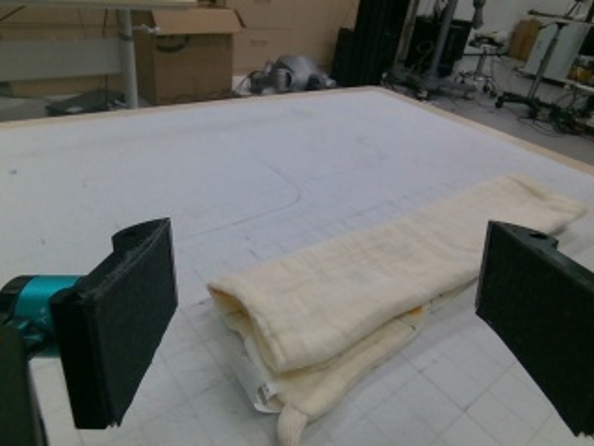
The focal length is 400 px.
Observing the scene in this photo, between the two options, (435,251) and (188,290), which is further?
(435,251)

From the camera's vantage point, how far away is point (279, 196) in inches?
12.70

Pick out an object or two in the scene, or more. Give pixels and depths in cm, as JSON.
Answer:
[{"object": "towel", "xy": [359, 287], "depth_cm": 21.7}]

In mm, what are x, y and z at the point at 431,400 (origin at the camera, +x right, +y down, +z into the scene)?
(61, 81, 184)

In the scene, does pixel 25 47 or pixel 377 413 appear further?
pixel 25 47

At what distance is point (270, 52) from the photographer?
9.962ft

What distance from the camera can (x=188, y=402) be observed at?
0.547ft

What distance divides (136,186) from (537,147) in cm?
51.3

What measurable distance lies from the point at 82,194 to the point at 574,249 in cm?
37.2

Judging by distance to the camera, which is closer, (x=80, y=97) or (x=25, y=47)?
(x=25, y=47)

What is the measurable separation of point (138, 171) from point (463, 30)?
3.867 meters

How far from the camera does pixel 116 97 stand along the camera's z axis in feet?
7.215

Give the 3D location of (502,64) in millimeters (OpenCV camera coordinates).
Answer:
(2162, -1677, 4279)

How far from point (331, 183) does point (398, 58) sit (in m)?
3.880

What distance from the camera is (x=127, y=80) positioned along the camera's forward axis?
71.56 inches

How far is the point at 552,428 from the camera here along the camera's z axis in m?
0.180

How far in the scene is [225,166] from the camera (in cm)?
35.4

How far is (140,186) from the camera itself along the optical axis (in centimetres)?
30.6
